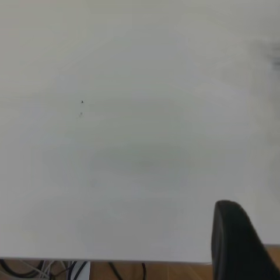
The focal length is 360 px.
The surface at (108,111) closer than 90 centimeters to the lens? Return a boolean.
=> True
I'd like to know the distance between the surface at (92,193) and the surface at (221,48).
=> 32.7 centimeters.
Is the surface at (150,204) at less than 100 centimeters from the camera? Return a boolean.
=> True
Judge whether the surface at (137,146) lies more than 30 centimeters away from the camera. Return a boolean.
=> True
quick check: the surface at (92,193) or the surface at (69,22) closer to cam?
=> The surface at (92,193).
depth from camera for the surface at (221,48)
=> 60.8 centimeters.
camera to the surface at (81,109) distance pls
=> 55.6 centimeters.
